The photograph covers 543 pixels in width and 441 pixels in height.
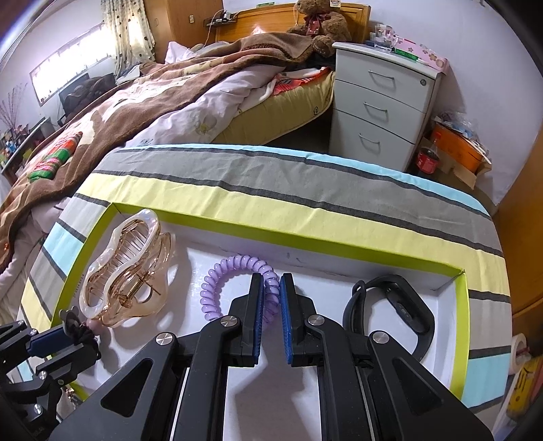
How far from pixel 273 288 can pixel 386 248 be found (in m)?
0.09

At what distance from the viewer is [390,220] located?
0.496 ft

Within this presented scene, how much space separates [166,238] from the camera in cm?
13.2

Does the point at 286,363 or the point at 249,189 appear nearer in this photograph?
the point at 286,363

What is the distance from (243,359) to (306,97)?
2.691 ft

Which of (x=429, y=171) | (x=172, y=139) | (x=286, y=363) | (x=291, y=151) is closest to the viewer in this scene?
(x=286, y=363)

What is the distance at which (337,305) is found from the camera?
0.12 meters

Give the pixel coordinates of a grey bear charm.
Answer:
(71, 322)

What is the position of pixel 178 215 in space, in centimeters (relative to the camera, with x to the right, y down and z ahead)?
(-6.1, -0.8, 12.9)

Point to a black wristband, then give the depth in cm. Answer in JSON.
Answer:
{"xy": [390, 305], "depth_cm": 11.2}

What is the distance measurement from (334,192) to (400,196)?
0.07 metres

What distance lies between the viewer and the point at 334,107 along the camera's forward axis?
0.75 meters

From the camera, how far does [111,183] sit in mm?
214

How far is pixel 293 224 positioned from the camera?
6.18 inches

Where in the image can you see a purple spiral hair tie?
(230, 268)

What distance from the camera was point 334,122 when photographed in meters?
0.81

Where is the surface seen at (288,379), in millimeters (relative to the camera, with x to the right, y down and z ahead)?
(10, 85, 94)

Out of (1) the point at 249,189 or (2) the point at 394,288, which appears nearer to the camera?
(2) the point at 394,288

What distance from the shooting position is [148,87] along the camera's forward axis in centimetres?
73.6

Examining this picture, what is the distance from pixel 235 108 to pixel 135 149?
14.03 inches
